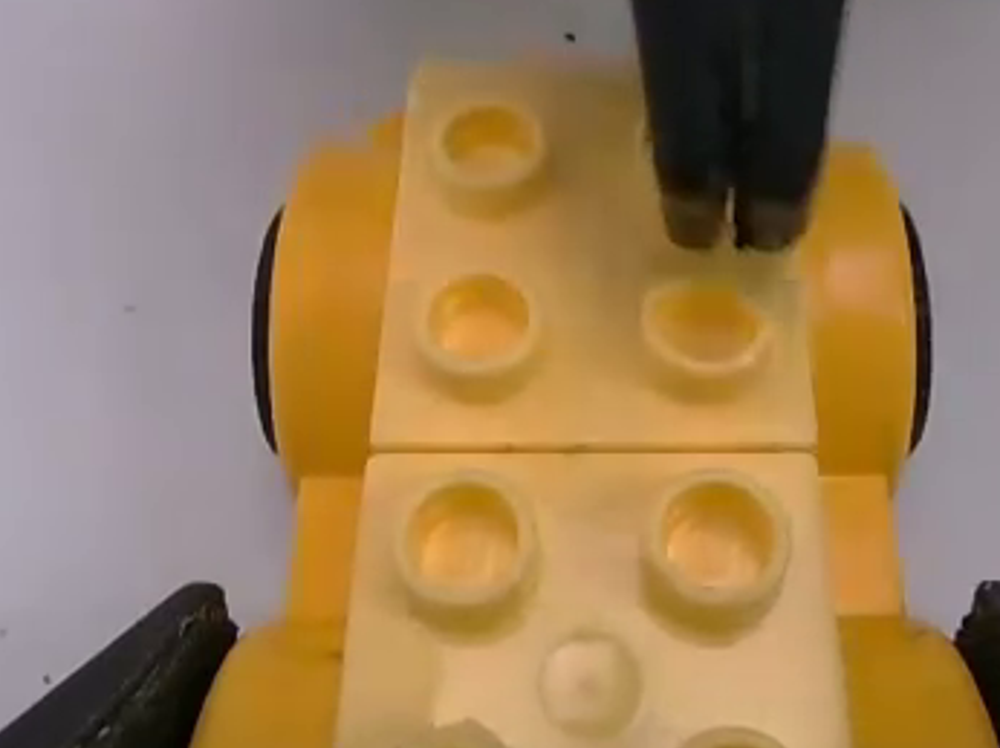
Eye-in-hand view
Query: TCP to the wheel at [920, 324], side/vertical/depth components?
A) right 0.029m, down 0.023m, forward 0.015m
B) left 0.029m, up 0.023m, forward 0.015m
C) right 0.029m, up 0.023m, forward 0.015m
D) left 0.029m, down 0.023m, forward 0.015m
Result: C
